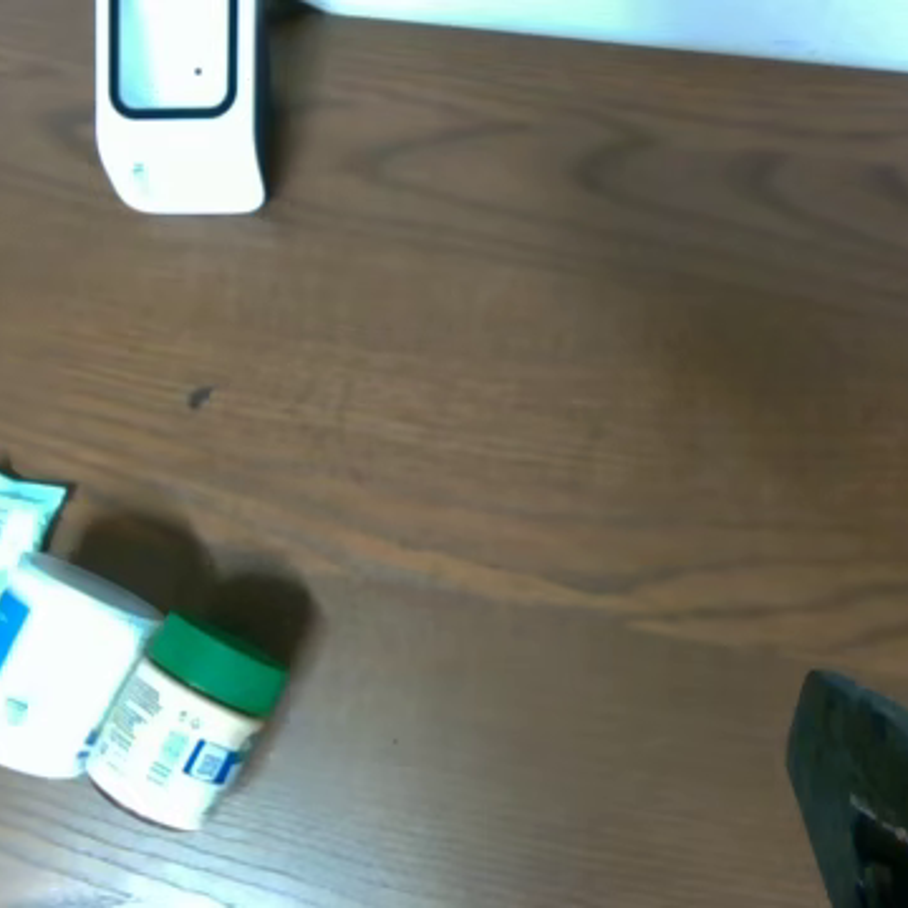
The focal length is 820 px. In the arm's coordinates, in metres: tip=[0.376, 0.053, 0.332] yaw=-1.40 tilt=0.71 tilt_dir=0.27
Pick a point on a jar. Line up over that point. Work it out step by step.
Jar: pixel (195, 704)
Where the gripper would land: (423, 702)
Gap right in the picture ~ -0.102 m
Gap up in the picture ~ -0.001 m
Picture right, in the arm's axes = (cos(yaw), sin(yaw)) = (cos(-1.40), sin(-1.40)) = (0.170, -0.985)
Picture up, in the arm's axes = (-sin(yaw), cos(yaw)) = (0.985, 0.170)
Move = gap right * picture right + gap up * picture up = -0.102 * (0.170, -0.985) + (-0.001) * (0.985, 0.170) = (-0.018, 0.100) m
Goal = tip + move = (0.376, 0.053) + (-0.018, 0.100) = (0.358, 0.153) m
Distance to move = sqrt((-0.018)**2 + 0.100**2) = 0.102 m
Lined up before moving (within 0.02 m)? 0.102 >= 0.02, so no
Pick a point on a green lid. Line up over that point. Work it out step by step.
Green lid: pixel (200, 654)
Where the gripper would land: (423, 702)
Gap right in the picture ~ -0.101 m
Gap up in the picture ~ 0.021 m
Picture right, in the arm's axes = (cos(yaw), sin(yaw)) = (cos(-1.40), sin(-1.40)) = (0.170, -0.985)
Picture up, in the arm's axes = (-sin(yaw), cos(yaw)) = (0.985, 0.170)
Move = gap right * picture right + gap up * picture up = -0.101 * (0.170, -0.985) + 0.021 * (0.985, 0.170) = (0.004, 0.103) m
Goal = tip + move = (0.376, 0.053) + (0.004, 0.103) = (0.380, 0.156) m
Distance to move = sqrt(0.004**2 + 0.103**2) = 0.103 m
Lined up before moving (within 0.02 m)? 0.103 >= 0.02, so no
